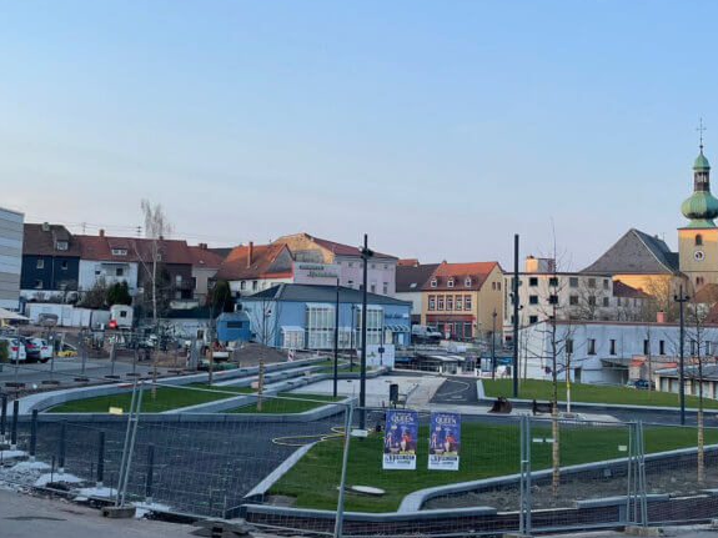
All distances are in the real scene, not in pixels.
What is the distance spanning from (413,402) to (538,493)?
20.5 m

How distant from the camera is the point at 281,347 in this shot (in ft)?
228

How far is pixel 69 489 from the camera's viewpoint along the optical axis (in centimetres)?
1505

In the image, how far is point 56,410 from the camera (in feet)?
85.7

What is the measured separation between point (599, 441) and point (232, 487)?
13347mm

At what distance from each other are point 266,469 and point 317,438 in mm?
4470

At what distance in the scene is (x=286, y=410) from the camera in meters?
30.3

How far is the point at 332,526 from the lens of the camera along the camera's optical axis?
47.6 ft

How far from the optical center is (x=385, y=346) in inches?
2788

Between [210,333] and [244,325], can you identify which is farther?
[244,325]

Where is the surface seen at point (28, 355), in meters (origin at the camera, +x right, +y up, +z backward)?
(-15.95, -4.10, -48.49)

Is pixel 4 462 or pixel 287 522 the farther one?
pixel 4 462

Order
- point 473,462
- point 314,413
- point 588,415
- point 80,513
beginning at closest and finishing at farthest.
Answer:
point 80,513 < point 473,462 < point 314,413 < point 588,415

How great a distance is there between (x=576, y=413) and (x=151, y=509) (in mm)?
23093

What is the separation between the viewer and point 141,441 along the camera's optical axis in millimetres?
19420

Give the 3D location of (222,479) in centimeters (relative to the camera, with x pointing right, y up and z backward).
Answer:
(-231, -361, -1710)

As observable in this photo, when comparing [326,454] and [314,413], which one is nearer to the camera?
[326,454]

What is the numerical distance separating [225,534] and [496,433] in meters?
14.0

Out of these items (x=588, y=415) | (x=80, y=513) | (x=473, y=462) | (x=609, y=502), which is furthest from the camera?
(x=588, y=415)

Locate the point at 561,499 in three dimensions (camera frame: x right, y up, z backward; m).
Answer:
(3.78, -4.29, -17.98)

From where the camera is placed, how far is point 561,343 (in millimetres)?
61409

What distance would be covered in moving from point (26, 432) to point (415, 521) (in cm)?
1073

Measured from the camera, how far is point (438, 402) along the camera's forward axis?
38642 mm
